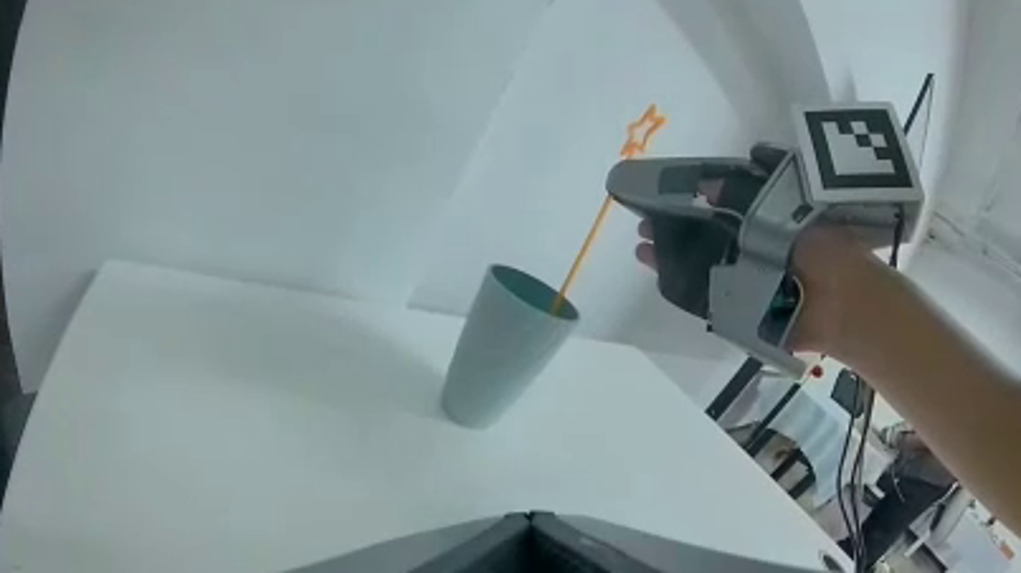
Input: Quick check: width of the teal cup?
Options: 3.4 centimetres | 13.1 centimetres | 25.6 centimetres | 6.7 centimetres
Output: 6.7 centimetres
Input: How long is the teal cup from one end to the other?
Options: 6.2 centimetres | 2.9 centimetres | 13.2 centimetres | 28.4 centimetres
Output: 13.2 centimetres
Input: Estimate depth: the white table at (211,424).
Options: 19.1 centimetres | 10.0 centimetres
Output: 19.1 centimetres
